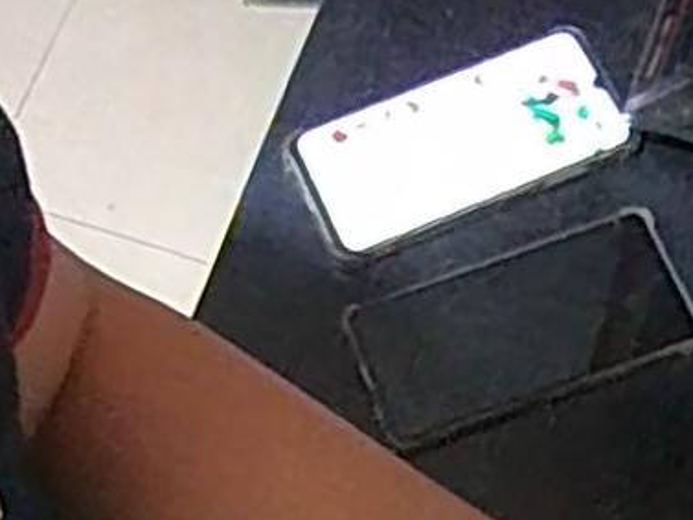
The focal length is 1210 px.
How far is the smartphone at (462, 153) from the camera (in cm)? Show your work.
Opposite edges: (314, 201), (605, 82)
Physical size across the view ≈ 16.0 cm
Size in pixels = √((605 - 314)² + (201 - 82)²) = 314 px
Distance from the camera = focal length · physical size / size in pixels = 1210 · 16.0 / 314 = 61.7 cm
